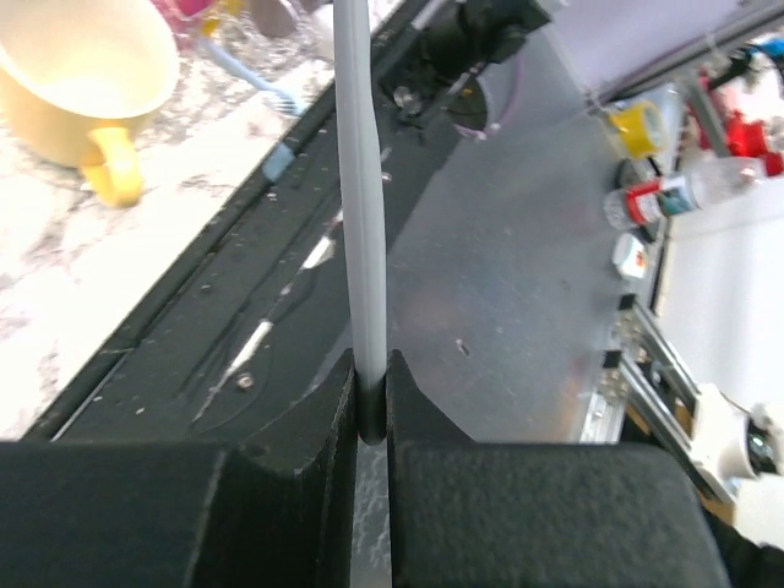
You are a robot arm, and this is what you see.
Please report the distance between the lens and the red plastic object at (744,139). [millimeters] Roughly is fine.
1210
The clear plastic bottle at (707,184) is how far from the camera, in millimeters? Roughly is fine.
660
